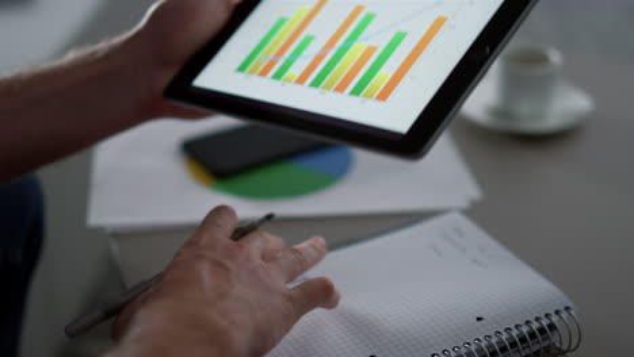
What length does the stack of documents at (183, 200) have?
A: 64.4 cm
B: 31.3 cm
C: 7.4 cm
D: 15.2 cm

B: 31.3 cm

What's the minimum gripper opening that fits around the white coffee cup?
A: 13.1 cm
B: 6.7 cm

B: 6.7 cm

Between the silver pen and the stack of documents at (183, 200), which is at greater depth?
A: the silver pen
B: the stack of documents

B: the stack of documents

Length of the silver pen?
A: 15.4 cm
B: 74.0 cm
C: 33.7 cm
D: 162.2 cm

A: 15.4 cm

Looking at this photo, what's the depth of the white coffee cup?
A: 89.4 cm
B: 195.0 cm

A: 89.4 cm

